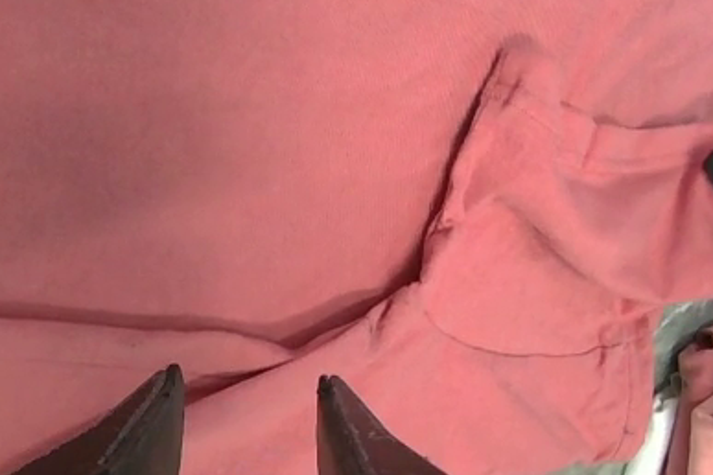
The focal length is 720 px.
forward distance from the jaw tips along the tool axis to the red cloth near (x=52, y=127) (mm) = 66
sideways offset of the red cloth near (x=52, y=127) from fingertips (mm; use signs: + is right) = -51
